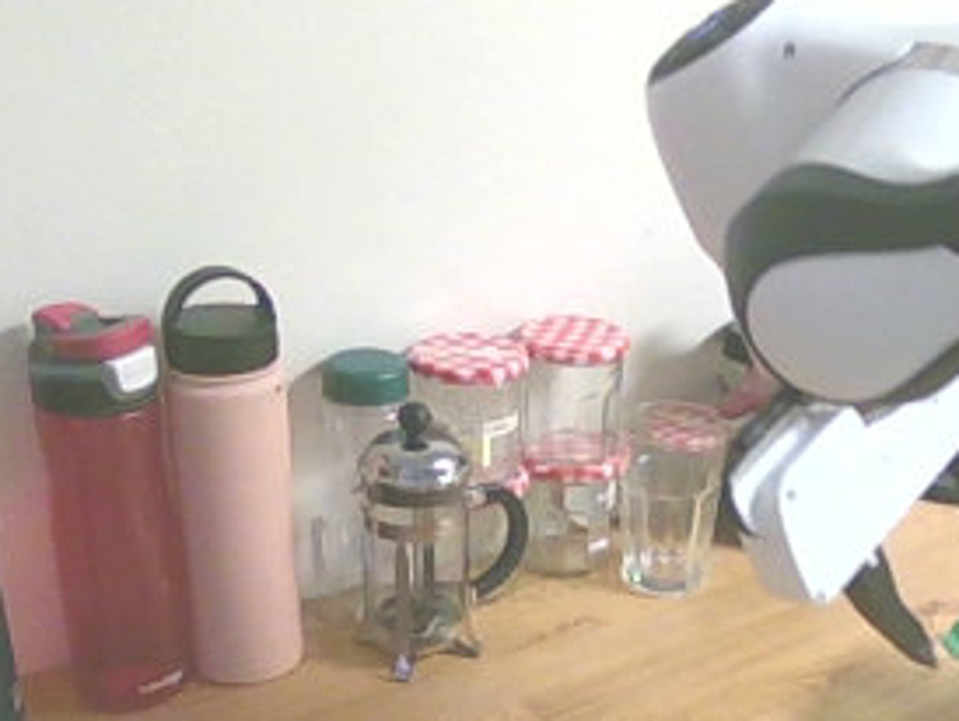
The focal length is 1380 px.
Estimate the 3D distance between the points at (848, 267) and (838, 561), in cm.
22.1
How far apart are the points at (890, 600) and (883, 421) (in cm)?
9.6
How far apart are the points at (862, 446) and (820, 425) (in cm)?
3.2
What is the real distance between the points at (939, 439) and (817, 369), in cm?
21.5
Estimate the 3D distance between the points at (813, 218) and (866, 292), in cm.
3.2
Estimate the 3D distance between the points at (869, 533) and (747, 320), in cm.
19.9
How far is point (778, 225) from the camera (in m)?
0.490
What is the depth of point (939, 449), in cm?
70.4
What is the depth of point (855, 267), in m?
0.476
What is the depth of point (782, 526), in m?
0.641
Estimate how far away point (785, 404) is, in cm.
64.9
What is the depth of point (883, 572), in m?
0.703
